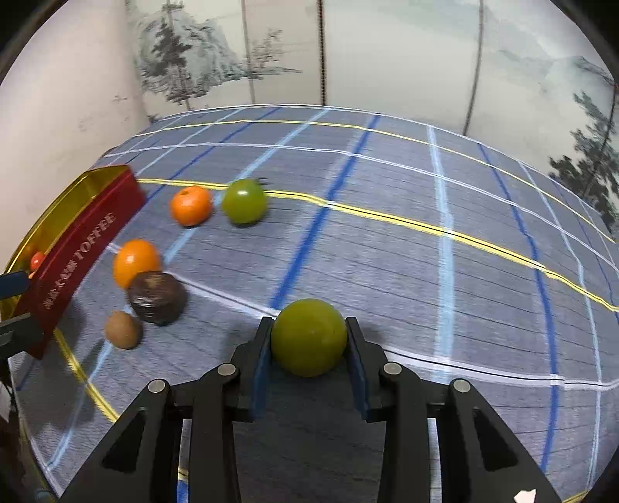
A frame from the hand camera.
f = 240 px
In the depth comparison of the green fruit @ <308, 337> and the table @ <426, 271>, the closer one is the green fruit.
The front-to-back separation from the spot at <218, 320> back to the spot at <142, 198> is 3 inches.
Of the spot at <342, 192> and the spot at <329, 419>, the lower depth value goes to the spot at <329, 419>.
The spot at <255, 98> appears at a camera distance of 37 inches.
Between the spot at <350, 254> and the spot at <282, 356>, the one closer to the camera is the spot at <282, 356>.
